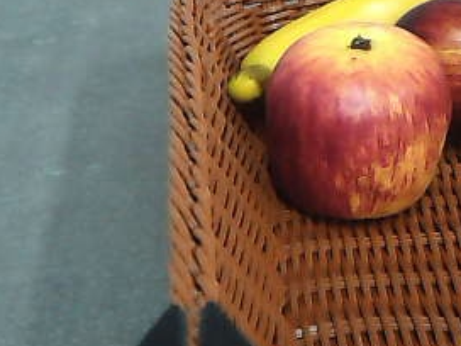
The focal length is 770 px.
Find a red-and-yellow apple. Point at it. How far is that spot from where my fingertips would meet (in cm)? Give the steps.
Where the fingertips would meet: pixel (200, 326), depth ≈ 12.3 cm
Red-and-yellow apple: pixel (356, 99), depth ≈ 26.6 cm
Forward = object depth − fingertip depth = 26.6 − 12.3 = 14.3 cm
Right of the fingertips ≈ 5.5 cm
Down from the fingertips ≈ -4.4 cm
Total distance = √(forward² + right² + down²) = √(14.3² + 5.5² + (-4.4)²) = 15.9 cm
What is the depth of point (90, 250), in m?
0.320
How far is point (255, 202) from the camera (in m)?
0.296
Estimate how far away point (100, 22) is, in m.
0.516
